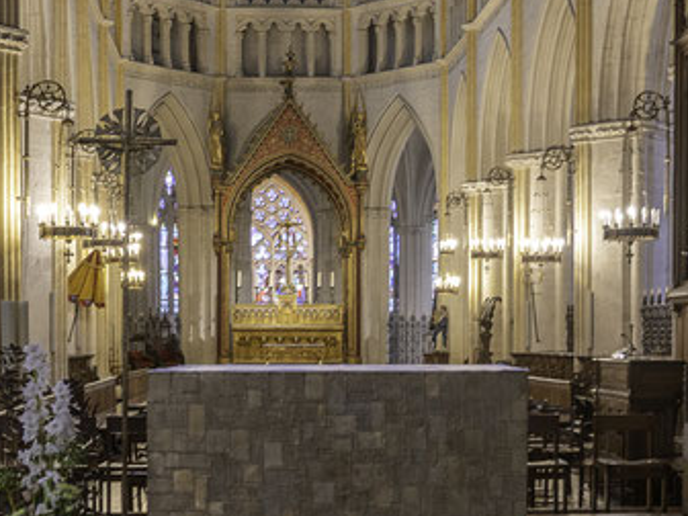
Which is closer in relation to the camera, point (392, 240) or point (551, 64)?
point (551, 64)

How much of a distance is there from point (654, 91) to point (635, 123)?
3.11 feet

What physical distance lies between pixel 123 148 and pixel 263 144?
69.8 ft

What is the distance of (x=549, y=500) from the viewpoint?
11379 mm

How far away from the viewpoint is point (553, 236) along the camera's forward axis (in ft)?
81.1

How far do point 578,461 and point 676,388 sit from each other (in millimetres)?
1715

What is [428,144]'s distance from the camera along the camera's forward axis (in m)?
36.6

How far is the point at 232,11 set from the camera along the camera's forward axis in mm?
36576

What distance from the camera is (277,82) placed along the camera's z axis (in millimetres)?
36881

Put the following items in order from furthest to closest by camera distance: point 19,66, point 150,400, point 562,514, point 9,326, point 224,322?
point 224,322, point 19,66, point 9,326, point 562,514, point 150,400

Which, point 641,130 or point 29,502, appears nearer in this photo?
point 29,502

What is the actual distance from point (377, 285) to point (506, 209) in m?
8.80

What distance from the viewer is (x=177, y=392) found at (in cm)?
591

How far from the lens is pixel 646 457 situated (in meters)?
11.4

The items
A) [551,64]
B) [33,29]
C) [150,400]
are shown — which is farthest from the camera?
[551,64]

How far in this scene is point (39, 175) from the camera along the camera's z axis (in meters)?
18.3

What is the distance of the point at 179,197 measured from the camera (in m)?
36.7

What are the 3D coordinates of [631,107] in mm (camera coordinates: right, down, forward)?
(4158, -2202, 21006)

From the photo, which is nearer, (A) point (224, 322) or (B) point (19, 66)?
(B) point (19, 66)

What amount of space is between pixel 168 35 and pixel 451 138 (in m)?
7.65

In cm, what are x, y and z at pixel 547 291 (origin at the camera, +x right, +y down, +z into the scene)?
(339, 54, 2437)

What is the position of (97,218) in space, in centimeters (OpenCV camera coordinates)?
(-358, -58, 2045)

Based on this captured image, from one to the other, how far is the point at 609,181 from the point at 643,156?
0.91m
